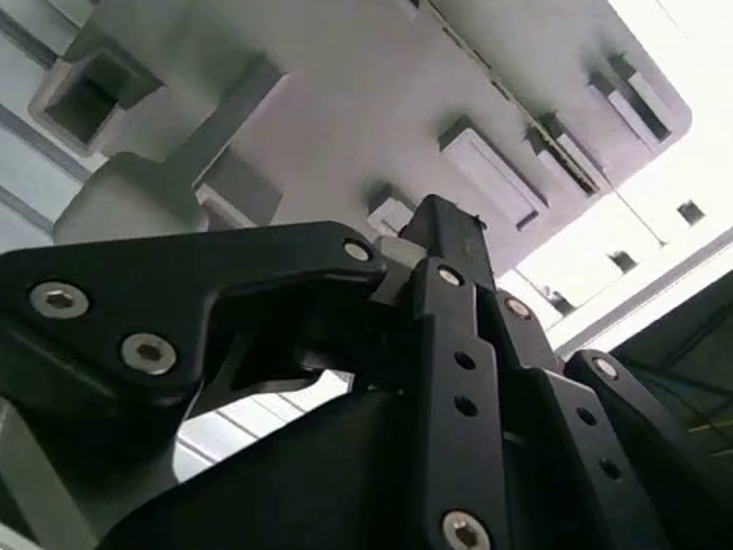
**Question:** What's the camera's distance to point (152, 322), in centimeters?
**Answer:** approx. 8.0 cm

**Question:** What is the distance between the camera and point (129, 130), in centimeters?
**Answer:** approx. 28.7 cm

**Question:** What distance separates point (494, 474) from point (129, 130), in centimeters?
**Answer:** approx. 26.1 cm

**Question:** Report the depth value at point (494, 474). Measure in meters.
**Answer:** approx. 0.075 m

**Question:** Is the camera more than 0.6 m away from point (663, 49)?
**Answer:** nope

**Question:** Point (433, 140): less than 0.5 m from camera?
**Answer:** yep

